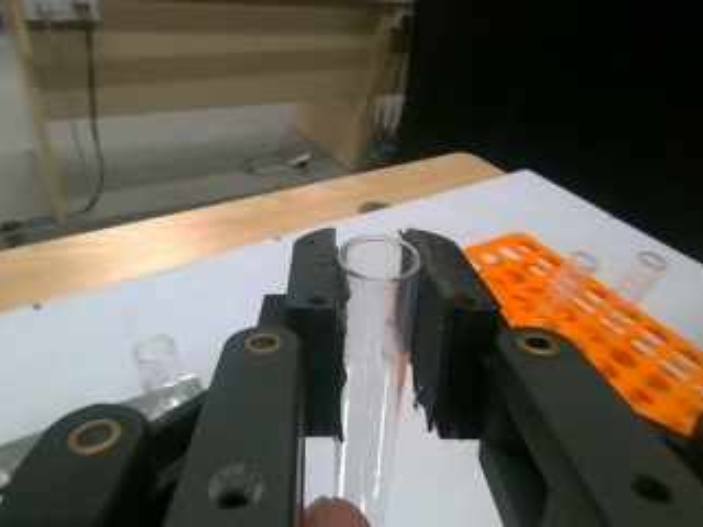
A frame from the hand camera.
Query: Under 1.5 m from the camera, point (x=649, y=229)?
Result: Yes
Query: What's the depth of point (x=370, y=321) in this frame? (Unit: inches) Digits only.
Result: 3.6
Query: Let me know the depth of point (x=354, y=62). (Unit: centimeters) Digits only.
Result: 176.8
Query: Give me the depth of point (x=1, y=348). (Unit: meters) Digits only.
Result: 0.290
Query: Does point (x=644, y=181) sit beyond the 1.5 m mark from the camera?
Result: No
